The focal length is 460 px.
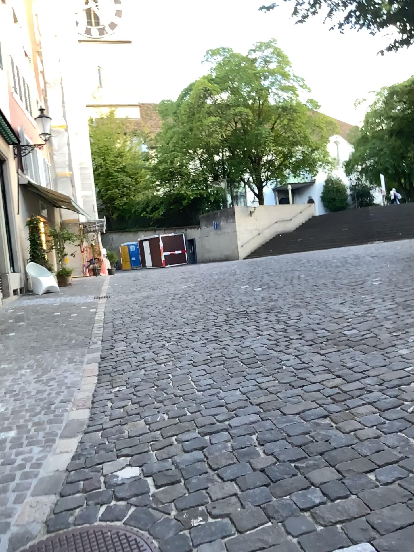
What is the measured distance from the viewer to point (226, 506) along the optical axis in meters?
2.08

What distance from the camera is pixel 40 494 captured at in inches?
95.3

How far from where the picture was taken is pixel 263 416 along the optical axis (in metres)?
2.95

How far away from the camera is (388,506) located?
194cm

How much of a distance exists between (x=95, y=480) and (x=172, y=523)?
65 cm

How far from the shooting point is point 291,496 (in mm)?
2082

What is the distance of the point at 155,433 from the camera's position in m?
2.94

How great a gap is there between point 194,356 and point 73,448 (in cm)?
191

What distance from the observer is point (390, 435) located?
251cm

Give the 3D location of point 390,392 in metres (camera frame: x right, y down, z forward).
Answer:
(1.21, 0.81, 3.04)

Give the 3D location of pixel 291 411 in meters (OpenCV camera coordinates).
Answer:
(0.54, 0.91, 2.96)

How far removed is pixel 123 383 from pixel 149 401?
1.94 ft

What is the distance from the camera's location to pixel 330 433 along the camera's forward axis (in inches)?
103

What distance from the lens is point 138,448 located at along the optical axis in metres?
2.77

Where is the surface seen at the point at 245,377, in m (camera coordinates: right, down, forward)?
(0.33, 0.88, 3.77)
